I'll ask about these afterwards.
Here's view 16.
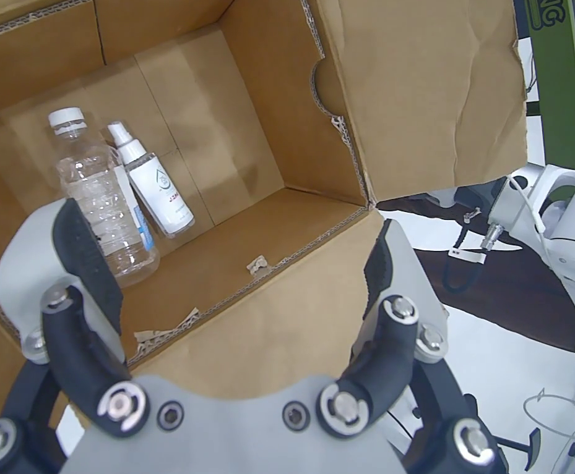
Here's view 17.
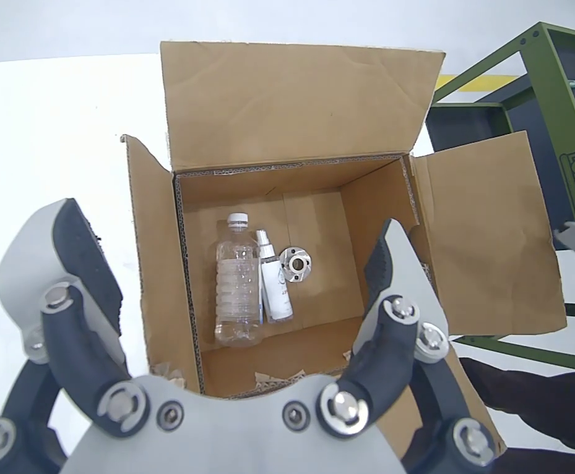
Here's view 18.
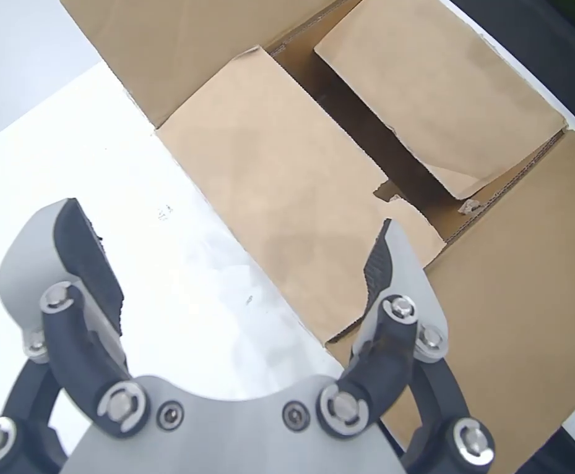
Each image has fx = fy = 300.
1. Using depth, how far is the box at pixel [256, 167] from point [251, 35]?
I'd say 12.8 cm.
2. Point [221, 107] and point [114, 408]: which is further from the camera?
Point [221, 107].
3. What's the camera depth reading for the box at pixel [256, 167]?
The box at pixel [256, 167] sits about 24.5 cm away.
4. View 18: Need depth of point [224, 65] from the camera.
Roughly 25.3 cm.
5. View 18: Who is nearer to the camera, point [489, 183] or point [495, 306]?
Point [495, 306] is closer to the camera.
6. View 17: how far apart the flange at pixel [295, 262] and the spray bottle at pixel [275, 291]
Best guess: 6.8 cm.
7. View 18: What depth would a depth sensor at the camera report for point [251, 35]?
The depth is 25.3 cm.
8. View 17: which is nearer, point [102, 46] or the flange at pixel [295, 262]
The flange at pixel [295, 262], by the look of it.
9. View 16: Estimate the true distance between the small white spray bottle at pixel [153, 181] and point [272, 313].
18.1 cm
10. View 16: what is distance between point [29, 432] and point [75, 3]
Just about 21.0 cm.
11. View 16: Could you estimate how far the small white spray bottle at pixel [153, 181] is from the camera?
I'd say 29.3 cm.
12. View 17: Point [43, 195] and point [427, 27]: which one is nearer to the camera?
That's point [43, 195].
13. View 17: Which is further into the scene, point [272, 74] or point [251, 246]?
Point [251, 246] is further.
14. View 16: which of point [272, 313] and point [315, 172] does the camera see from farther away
Point [315, 172] is farther.
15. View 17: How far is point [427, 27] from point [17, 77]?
approx 196.0 cm
